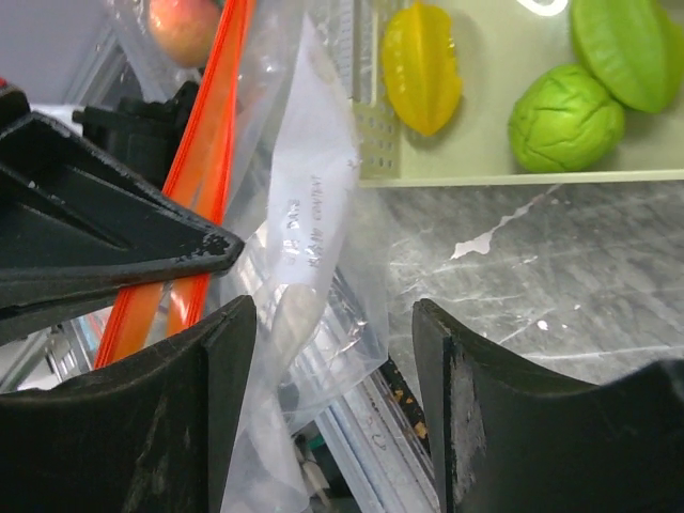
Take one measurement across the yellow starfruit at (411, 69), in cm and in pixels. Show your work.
True size ≈ 5.7 cm
Edges: (382, 75), (455, 62)
Apparent size = √((455 - 382)² + (75 - 62)²) = 74 px
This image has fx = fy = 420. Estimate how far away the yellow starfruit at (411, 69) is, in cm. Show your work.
Distance = focal length × true size / apparent size = 420 × 5.7 / 74 = 32.4 cm
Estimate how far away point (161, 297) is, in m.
0.140
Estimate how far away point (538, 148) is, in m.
0.267
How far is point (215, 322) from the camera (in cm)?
11.6
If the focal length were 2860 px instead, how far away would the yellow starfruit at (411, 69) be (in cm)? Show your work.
Distance = focal length × true size / apparent size = 2860 × 5.7 / 74 = 220.3 cm
